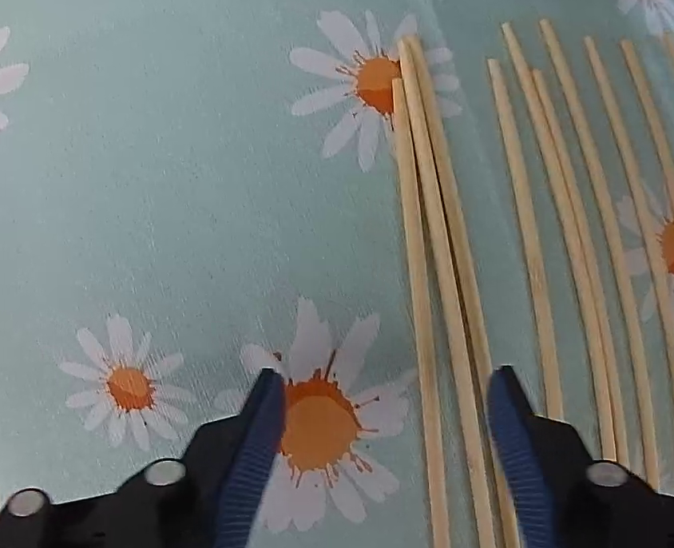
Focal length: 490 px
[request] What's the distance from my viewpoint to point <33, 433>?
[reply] 0.122 m
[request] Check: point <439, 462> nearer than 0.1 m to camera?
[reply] no
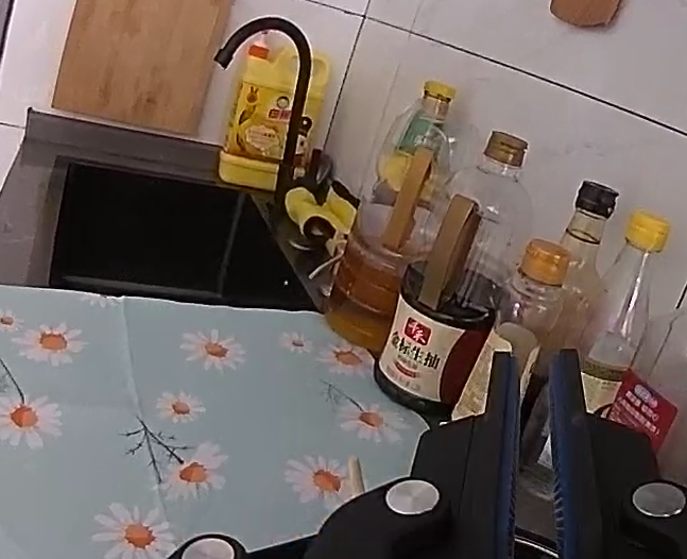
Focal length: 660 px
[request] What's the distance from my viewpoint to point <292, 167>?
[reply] 1.011 m
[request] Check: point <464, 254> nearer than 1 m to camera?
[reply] yes
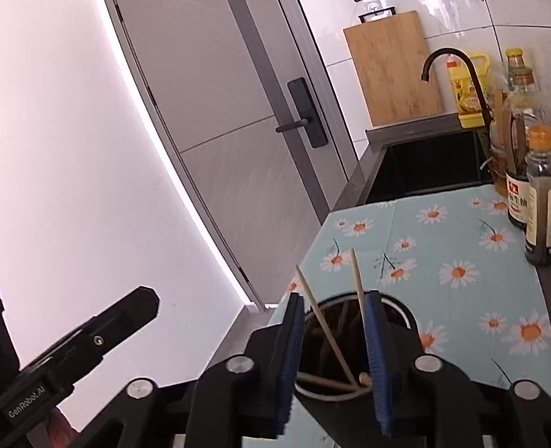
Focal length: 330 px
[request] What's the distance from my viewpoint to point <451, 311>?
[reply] 0.383 m
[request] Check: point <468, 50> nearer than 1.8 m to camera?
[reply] yes
